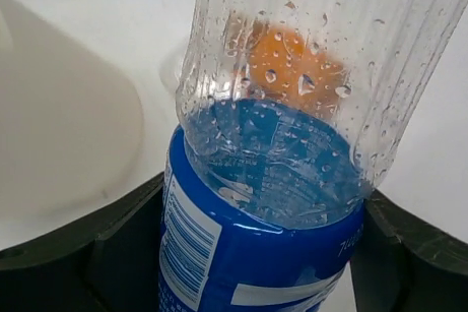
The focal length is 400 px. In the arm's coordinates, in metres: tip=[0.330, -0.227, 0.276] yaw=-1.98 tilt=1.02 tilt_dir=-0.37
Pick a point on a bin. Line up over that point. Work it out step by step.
Bin: at (28, 124)
Going straight down, the gripper lands at: (260, 182)
Offset right in the picture ~ -0.145 m
Offset up in the picture ~ 0.035 m
Picture right, in the arm's axes = (cos(yaw), sin(yaw)) = (cos(-1.98), sin(-1.98)) = (-0.398, -0.917)
Picture up, in the arm's axes = (-sin(yaw), cos(yaw)) = (0.917, -0.398)
Move = offset right * picture right + offset up * picture up = -0.145 * (-0.398, -0.917) + 0.035 * (0.917, -0.398) = (0.090, 0.119) m
Target = tip + move = (0.330, -0.227) + (0.090, 0.119) = (0.420, -0.108) m
Distance to move = sqrt(0.090**2 + 0.119**2) = 0.149 m
Lined up before the move (within 0.02 m)? 0.149 >= 0.02, so no
